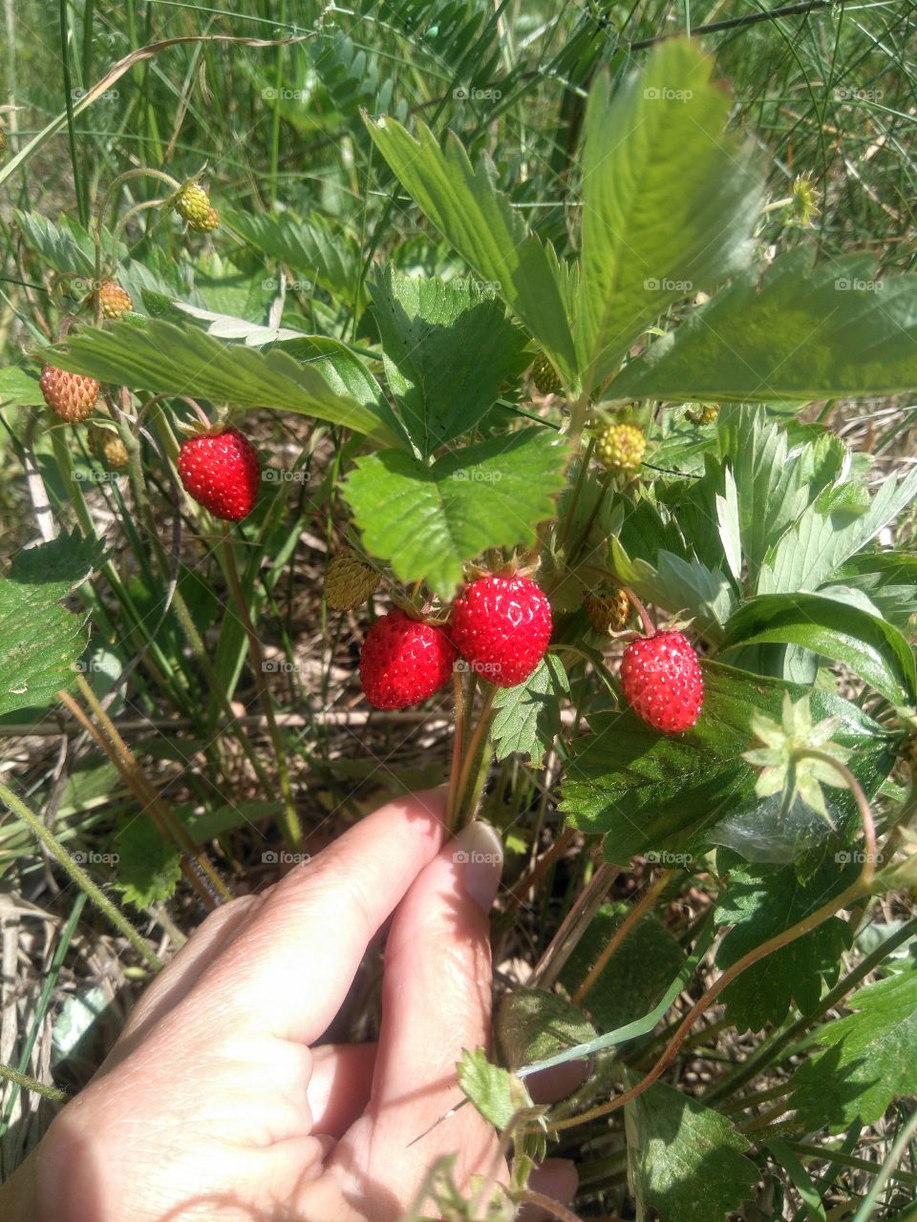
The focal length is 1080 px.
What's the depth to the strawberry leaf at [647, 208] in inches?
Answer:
5.4
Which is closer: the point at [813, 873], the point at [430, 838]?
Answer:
point at [813, 873]
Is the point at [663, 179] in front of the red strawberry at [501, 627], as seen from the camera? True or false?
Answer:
true
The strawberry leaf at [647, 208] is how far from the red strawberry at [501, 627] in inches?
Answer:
2.4
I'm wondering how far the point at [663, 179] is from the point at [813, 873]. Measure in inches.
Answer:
4.4
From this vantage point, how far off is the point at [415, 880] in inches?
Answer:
9.1
